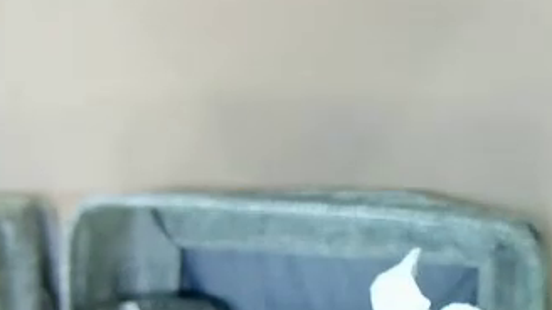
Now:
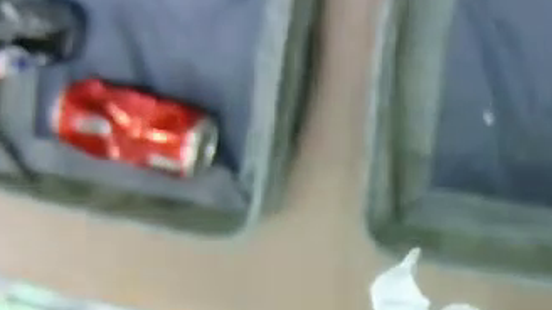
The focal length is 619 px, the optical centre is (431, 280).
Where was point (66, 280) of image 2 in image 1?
out of view
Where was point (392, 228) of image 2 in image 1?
out of view
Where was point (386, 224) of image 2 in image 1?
out of view
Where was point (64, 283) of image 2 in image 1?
out of view
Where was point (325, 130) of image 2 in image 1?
out of view
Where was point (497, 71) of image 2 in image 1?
out of view
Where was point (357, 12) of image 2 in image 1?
out of view
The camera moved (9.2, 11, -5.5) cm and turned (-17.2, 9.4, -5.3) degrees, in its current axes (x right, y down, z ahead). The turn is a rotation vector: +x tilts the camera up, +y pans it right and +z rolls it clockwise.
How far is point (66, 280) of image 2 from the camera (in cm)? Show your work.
In image 1: out of view, so can't triangulate
Depth ≈ 52.3 cm
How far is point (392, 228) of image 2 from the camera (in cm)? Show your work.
In image 1: out of view, so can't triangulate
Depth ≈ 44.2 cm
